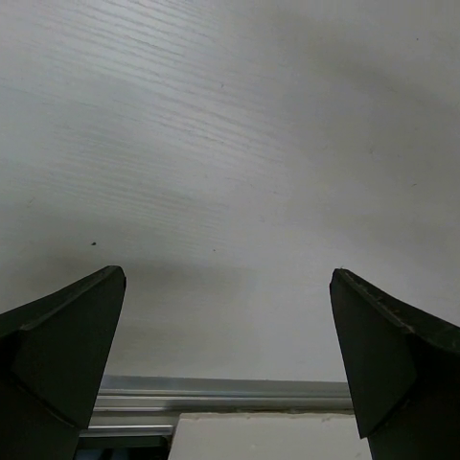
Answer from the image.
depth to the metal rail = 29 centimetres.
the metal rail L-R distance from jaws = Left: 7 centimetres.
